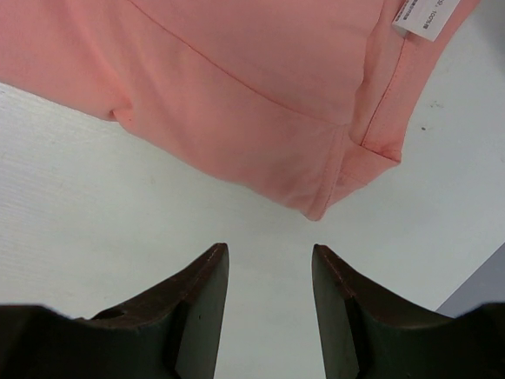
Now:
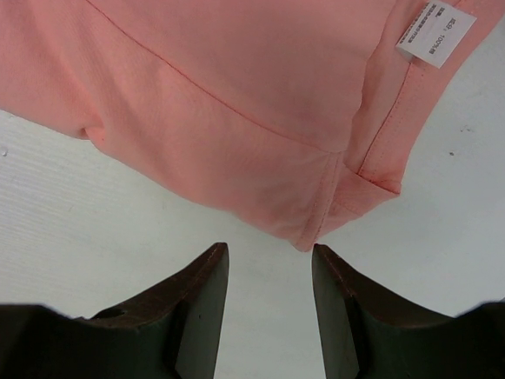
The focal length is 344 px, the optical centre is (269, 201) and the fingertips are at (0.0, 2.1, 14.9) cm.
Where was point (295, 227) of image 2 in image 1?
[307, 196]
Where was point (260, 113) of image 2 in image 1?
[273, 90]
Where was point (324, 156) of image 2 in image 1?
[331, 128]
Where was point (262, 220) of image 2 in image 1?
[274, 191]
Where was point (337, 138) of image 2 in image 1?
[342, 112]
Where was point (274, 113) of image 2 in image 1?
[283, 89]
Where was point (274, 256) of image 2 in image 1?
[281, 230]
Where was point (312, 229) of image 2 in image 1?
[322, 198]
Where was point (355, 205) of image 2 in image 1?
[361, 174]
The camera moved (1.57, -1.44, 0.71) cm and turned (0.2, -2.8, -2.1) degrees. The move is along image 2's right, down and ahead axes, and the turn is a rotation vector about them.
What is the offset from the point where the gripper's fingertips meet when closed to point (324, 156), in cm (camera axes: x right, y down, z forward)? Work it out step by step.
Match in image 1: (331, 128)
Lens distortion: small
With the camera's turn undone = (331, 128) rotated by (-0.2, 2.8, 2.1) degrees = (351, 131)
Disparity in x = 351 − 324 = 27 px
Pixels from centre = 351 − 269 = 82 px
Depth = (focal length × move right − pixels from centre × move ahead) / disparity = (344 × 1.57 − 82 × 0.71) / 27 = (540.08 − 58.22) / 27 = 481.86 / 27 = 17.8 cm
Right of the camera = (x − centre x) × depth / focal length = (324 − 269) × 17.8 / 344 = 2.8 cm
Down from the camera = (y − centre y) × depth / focal length = (156 − 201) × 17.8 / 344 = -2.3 cm
From the fingertips = (right, down, depth) − fingertips = (2.8, -2.3, 17.8) − (0.0, 2.1, 14.9) = (2.8, -4.4, 2.9) cm
Between the fingers? no
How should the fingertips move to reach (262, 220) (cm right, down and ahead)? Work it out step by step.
Match in image 1: (274, 191)
Lens distortion: small
With the camera's turn undone = (274, 191) rotated by (-0.2, 2.8, 2.1) degrees = (291, 193)
Disparity in x = 291 − 262 = 29 px
Pixels from centre = 291 − 269 = 22 px
Depth = (focal length × move right − pixels from centre × move ahead) / disparity = (344 × 1.57 − 22 × 0.71) / 29 = (540.08 − 15.62) / 29 = 524.46 / 29 = 18.1 cm
Right of the camera = (x − centre x) × depth / focal length = (262 − 269) × 18.1 / 344 = -0.4 cm
Down from the camera = (y − centre y) × depth / focal length = (220 − 201) × 18.1 / 344 = 1.0 cm
From the fingertips = (right, down, depth) − fingertips = (-0.4, 1.0, 18.1) − (0.0, 2.1, 14.9) = (-0.4, -1.1, 3.2) cm
Between the fingers? no
